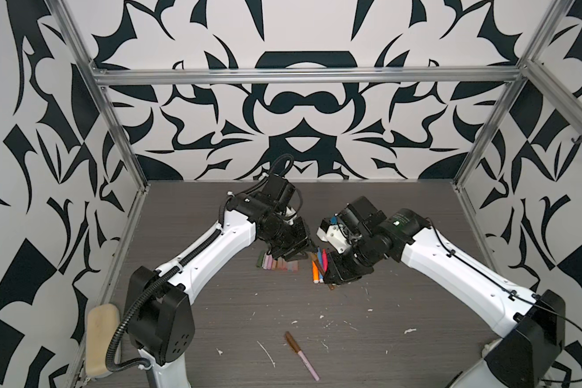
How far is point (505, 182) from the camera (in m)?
1.032
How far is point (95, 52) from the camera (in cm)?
91.2
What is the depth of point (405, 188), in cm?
126.6
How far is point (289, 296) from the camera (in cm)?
95.5
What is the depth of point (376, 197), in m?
1.248
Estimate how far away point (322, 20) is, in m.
0.852
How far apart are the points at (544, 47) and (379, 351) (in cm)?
89.5
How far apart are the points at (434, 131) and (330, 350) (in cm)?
77.2
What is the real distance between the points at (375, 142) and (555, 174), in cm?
51.2
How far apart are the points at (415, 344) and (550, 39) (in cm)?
85.5
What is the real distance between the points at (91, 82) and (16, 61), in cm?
24.8
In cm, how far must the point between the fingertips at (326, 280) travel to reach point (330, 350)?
20.7
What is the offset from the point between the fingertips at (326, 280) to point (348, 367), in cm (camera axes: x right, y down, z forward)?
6.1, 22.3, 4.7
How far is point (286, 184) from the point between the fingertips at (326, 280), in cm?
24.7
